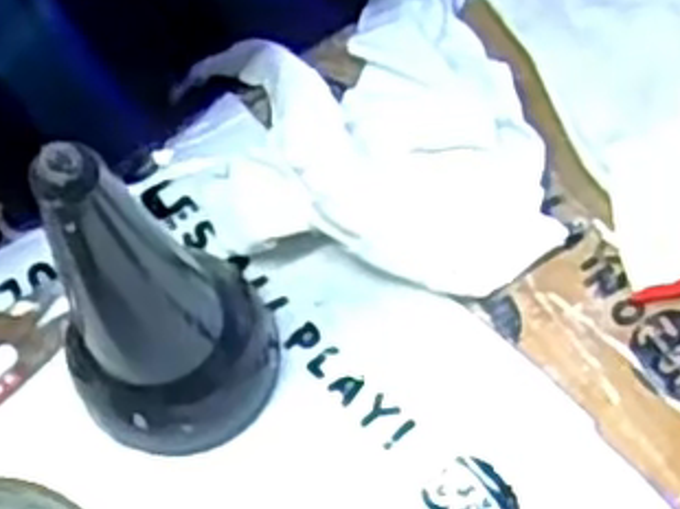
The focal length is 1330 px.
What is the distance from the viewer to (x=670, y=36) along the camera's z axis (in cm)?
50.6

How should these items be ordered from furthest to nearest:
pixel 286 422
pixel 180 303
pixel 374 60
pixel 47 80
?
1. pixel 47 80
2. pixel 374 60
3. pixel 286 422
4. pixel 180 303

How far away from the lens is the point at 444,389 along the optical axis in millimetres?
462

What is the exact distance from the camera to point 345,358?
0.47m

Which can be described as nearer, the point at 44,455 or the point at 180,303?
the point at 180,303

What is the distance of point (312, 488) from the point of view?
1.476 ft

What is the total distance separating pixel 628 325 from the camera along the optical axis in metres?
0.47

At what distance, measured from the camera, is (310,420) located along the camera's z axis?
0.46 meters

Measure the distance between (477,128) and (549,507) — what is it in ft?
0.47

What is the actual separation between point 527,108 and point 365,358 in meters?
0.12

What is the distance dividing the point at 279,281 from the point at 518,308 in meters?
0.09

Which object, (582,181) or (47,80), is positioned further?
(47,80)

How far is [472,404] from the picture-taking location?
458 millimetres

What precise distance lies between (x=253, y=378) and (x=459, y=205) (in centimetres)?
9.7

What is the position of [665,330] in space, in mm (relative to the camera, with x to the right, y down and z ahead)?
(116, 27, 466)

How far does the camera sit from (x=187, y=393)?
444mm

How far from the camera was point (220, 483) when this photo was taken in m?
0.45

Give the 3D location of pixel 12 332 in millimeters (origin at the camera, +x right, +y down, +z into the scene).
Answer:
(-114, 28, 479)

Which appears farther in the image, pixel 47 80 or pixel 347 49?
pixel 47 80

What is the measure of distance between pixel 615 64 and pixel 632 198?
5.6 centimetres

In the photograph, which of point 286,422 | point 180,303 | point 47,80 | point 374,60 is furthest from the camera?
point 47,80

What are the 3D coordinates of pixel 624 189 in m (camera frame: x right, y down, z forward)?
(0.104, -0.024, 0.483)

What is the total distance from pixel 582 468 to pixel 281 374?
10.9cm
